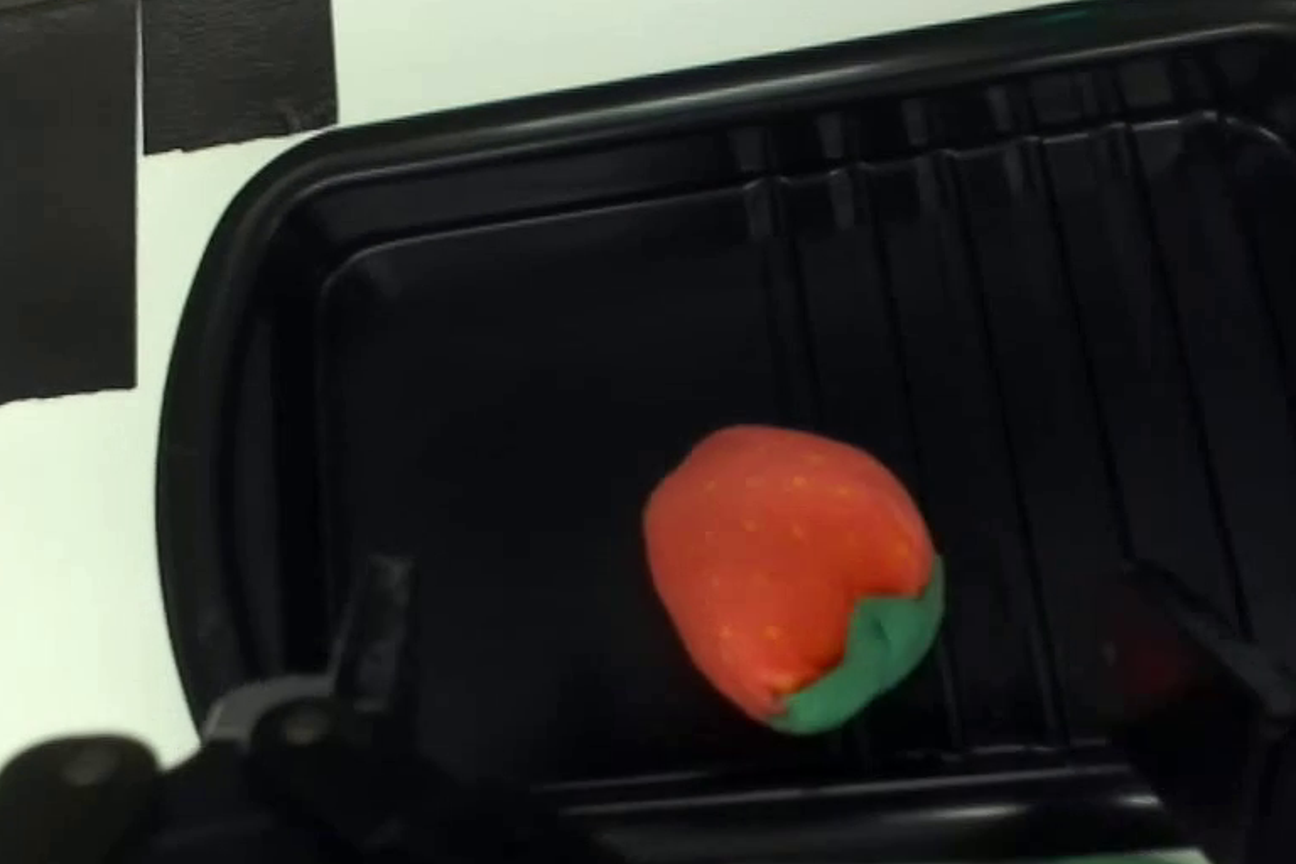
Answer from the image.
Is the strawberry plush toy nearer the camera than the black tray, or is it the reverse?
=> strawberry plush toy
